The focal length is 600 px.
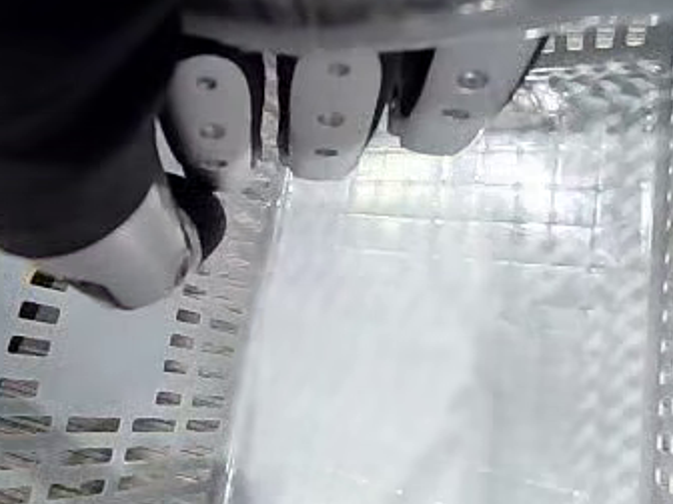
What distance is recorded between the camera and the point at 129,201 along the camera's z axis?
0.077 m

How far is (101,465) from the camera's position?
0.879 ft

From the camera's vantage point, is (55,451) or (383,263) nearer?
(55,451)

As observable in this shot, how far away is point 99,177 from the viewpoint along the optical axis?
67 mm

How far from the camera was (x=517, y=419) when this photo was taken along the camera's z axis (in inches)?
12.55

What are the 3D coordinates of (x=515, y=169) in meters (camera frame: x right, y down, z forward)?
(0.090, -0.044, 0.336)

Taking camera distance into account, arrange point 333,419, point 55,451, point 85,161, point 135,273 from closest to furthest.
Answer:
point 85,161 < point 135,273 < point 55,451 < point 333,419

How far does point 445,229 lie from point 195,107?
0.862 ft

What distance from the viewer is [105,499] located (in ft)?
0.893

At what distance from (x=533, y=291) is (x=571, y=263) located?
0.022 m

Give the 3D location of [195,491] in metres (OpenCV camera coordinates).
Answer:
(-0.077, 0.129, 0.330)

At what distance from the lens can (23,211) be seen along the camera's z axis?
0.066m

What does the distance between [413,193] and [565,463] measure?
0.481 feet

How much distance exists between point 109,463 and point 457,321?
0.186 metres

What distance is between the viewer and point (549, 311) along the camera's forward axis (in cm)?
32.2

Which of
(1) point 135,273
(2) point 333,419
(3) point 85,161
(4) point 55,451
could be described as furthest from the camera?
(2) point 333,419

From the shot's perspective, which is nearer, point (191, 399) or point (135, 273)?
point (135, 273)

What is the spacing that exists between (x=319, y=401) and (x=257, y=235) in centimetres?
10.0

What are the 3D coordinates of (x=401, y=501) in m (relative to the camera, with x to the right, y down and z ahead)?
(0.030, 0.124, 0.327)

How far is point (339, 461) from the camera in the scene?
33.9 centimetres

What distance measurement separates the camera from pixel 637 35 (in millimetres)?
322

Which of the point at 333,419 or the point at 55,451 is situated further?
the point at 333,419

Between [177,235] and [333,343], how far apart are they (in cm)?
25.9
